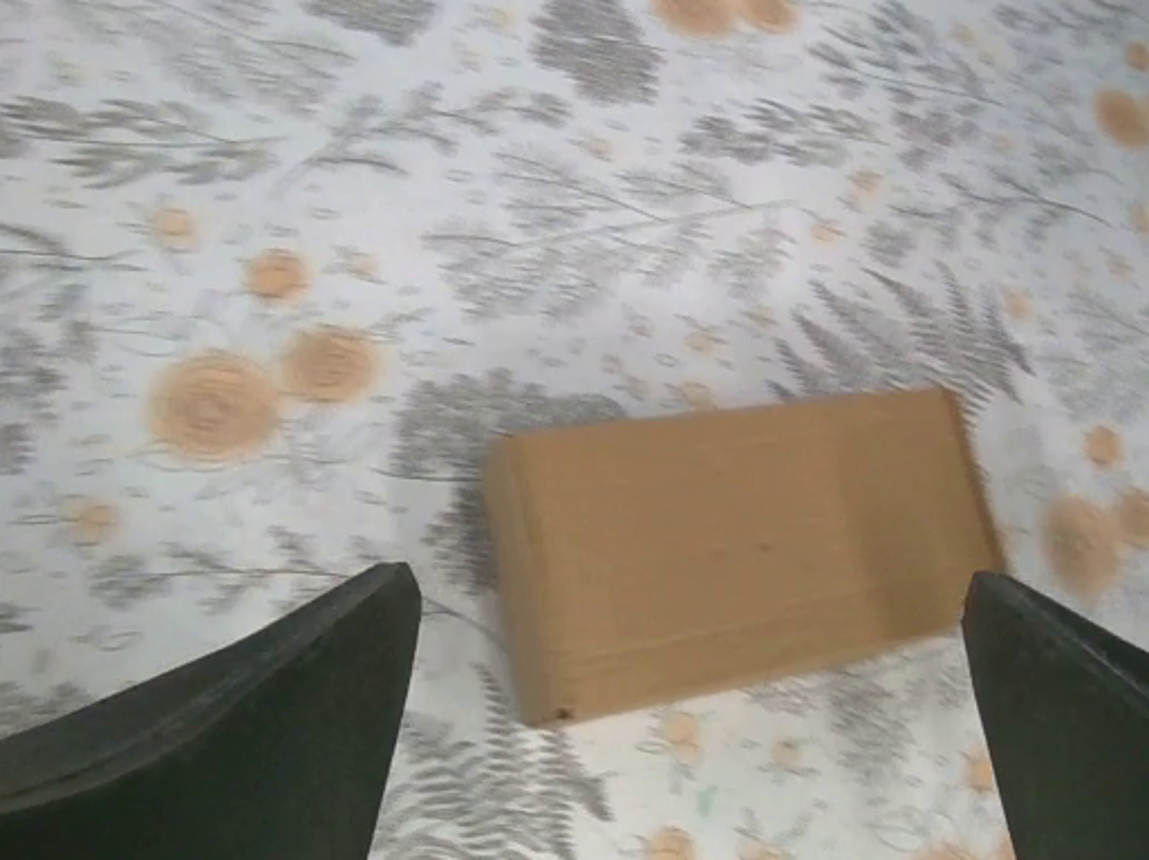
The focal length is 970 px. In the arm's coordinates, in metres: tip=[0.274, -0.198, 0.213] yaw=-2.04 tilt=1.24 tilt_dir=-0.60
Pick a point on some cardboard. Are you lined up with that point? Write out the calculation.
Cardboard: at (735, 547)
Where the gripper would land if lowered straight down: (489, 708)
Offset right in the image ≈ 0.071 m
Offset up in the image ≈ 0.052 m
Image right, in the arm's axes = (cos(yaw), sin(yaw)) = (cos(-2.04), sin(-2.04)) = (-0.452, -0.892)
Image up, in the arm's axes = (-sin(yaw), cos(yaw)) = (0.892, -0.452)
Move = offset right × image right + offset up × image up = 0.071 × (-0.452, -0.892) + 0.052 × (0.892, -0.452) = (0.014, -0.087) m
New position = tip + move = (0.274, -0.198) + (0.014, -0.087) = (0.288, -0.285) m
Distance to move = √(0.014² + (-0.087)²) = 0.088 m
Lined up (within 0.02 m)? 0.088 ≥ 0.02, so no
